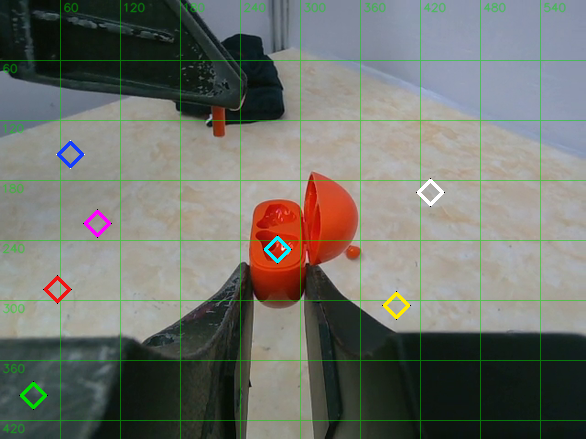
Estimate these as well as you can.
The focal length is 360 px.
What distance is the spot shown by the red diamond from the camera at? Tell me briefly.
About 13.6 inches.
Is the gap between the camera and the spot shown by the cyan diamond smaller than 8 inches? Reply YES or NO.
YES
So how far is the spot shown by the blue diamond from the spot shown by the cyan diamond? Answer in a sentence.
My estimate is 20.2 inches.
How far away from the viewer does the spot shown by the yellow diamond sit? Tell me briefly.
13.0 inches.
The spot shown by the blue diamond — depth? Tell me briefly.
Close to 20.4 inches.
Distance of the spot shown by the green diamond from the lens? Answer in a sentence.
The spot shown by the green diamond sits about 1.2 inches away.
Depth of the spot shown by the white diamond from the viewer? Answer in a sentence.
The camera is 17.7 inches from the spot shown by the white diamond.
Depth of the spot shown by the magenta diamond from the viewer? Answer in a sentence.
It's 16.2 inches away.
